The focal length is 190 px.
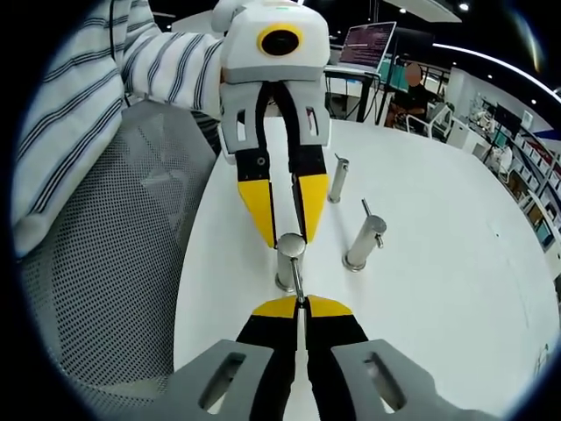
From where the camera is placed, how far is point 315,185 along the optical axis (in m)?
0.12

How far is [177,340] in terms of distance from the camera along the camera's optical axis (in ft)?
0.38

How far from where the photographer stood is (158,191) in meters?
0.20

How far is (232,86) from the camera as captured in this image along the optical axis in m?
0.11

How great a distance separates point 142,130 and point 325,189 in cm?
25.6

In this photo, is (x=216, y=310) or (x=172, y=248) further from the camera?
(x=172, y=248)

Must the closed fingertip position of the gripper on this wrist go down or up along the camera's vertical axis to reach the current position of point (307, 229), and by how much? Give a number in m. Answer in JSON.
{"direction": "up", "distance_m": 0.052}

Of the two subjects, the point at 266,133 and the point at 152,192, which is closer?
the point at 152,192

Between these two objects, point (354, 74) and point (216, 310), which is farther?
point (354, 74)

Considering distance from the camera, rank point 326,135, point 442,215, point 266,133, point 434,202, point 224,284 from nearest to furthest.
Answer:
1. point 326,135
2. point 224,284
3. point 442,215
4. point 434,202
5. point 266,133

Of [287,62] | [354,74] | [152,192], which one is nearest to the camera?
[287,62]

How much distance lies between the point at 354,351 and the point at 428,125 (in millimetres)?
2296

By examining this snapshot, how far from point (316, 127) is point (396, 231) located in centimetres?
17.9

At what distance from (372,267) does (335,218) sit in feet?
0.26

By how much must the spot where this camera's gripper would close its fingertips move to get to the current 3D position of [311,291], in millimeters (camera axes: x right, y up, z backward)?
(15, -11, -40)

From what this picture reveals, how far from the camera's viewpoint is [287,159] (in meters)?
0.33

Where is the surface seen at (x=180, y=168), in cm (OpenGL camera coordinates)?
(-17.1, 7.0, -24.2)

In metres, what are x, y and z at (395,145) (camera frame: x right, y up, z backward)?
(0.286, 0.192, -0.431)

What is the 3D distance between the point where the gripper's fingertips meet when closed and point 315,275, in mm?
55

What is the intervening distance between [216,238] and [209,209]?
2.01 inches

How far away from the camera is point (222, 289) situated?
16.0cm

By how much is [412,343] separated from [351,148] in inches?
14.71

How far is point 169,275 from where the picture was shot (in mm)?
183

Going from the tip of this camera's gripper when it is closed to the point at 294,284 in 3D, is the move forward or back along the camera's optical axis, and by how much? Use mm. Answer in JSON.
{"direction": "forward", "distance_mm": 33}

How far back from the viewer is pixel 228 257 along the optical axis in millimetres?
185

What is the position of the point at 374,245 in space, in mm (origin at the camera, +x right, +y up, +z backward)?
(72, -27, -150)

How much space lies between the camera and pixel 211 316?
0.14 meters
